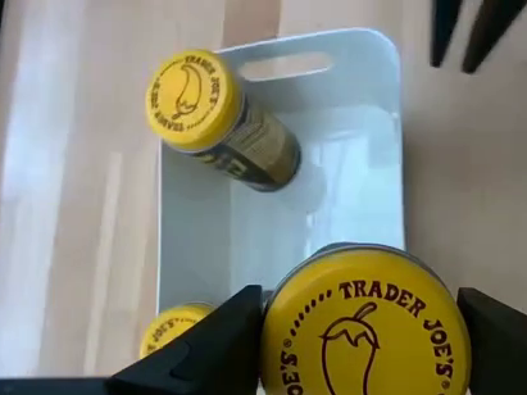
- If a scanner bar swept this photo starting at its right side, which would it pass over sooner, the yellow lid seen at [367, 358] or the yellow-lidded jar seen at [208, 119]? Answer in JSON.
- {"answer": "the yellow lid"}
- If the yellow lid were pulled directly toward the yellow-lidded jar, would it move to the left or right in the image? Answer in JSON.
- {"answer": "left"}
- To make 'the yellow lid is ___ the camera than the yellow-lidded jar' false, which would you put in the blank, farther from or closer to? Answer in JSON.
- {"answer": "farther from"}
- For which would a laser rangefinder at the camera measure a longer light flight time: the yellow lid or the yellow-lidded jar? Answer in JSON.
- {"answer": "the yellow-lidded jar"}
